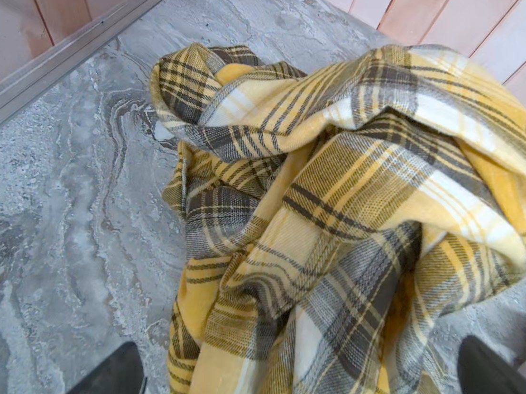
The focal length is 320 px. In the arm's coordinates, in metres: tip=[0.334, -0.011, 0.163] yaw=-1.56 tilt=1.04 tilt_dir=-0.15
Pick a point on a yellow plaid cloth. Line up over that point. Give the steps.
Yellow plaid cloth: pixel (366, 190)
Spot straight below the gripper: (246, 373)
Gap right in the picture ≈ 0.044 m
Gap up in the picture ≈ 0.073 m
Picture right, in the arm's axes = (cos(yaw), sin(yaw)) = (cos(-1.56), sin(-1.56)) = (0.011, -1.000)
Picture up, in the arm's axes = (-sin(yaw), cos(yaw)) = (1.000, 0.011)
Move = gap right · picture right + gap up · picture up = 0.044 · (0.011, -1.000) + 0.073 · (1.000, 0.011) = (0.073, -0.043) m
Target = tip + move = (0.334, -0.011) + (0.073, -0.043) = (0.407, -0.054) m
Length of the move = √(0.073² + (-0.043)²) = 0.085 m
Lined up before the move (within 0.02 m)? 0.085 ≥ 0.02, so no
